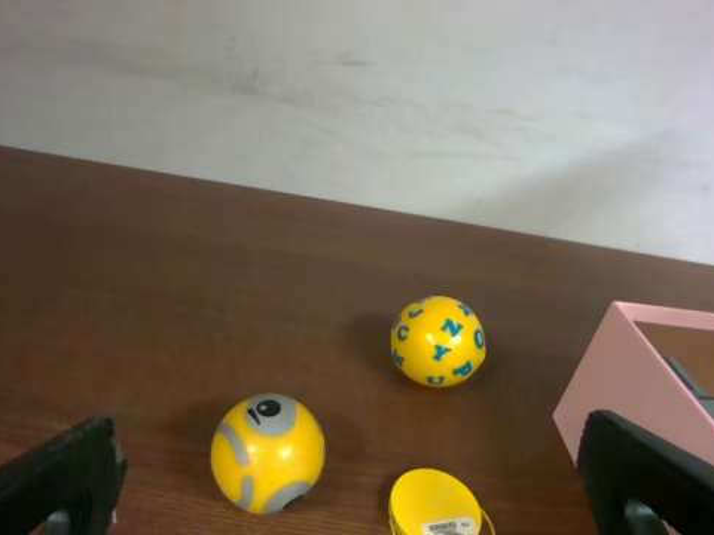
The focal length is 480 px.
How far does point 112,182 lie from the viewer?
1.872ft

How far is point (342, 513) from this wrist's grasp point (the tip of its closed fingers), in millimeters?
192

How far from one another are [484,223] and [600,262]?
14.7 centimetres

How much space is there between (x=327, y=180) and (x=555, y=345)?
332mm

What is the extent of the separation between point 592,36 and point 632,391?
41.6 centimetres

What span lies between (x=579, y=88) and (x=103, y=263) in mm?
529

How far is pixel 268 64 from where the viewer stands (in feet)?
1.802

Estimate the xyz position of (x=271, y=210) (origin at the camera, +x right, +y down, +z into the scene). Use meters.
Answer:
(-0.101, -0.067, 0.570)

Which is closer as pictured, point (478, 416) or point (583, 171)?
point (478, 416)

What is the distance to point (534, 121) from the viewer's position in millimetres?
562

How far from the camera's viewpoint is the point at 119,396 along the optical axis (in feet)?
0.996

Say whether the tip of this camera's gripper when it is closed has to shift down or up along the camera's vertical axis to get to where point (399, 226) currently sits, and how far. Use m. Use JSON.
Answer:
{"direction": "up", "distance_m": 0.084}

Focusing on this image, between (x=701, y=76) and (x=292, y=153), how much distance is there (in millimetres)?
471

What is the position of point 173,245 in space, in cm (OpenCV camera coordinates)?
(-17.9, -2.1, 46.9)

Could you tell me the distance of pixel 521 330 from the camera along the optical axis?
437 millimetres

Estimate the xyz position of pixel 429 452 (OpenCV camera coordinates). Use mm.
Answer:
(46, 117, 304)

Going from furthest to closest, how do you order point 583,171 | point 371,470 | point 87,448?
point 583,171 > point 371,470 > point 87,448

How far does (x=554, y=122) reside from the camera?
561 mm

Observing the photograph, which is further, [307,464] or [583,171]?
[583,171]

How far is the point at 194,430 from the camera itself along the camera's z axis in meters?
0.290

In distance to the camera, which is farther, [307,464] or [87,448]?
[307,464]

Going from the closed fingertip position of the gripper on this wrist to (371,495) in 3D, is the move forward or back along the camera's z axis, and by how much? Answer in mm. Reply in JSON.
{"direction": "forward", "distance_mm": 175}

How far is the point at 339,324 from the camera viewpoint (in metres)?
0.402

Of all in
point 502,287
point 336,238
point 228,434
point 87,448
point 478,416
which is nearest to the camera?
point 87,448

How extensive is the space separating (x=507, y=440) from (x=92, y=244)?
1.299 ft

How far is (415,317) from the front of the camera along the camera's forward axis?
1.085 ft

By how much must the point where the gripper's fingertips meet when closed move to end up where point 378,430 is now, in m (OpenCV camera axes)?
(0.015, 0.072, 0.218)
